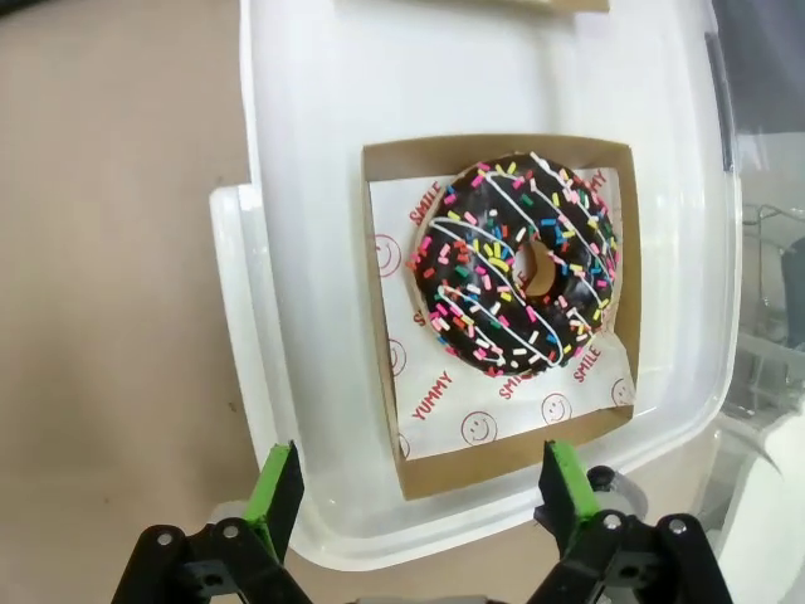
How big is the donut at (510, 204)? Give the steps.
Physical size ≈ 8.9 cm
Edge pixels: (467, 363), (565, 167)
Size in the image = sqrt((565 - 467)^2 + (363 - 167)^2) = 219 px
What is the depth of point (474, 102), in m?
0.189
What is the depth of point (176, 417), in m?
0.179
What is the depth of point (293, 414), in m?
0.171
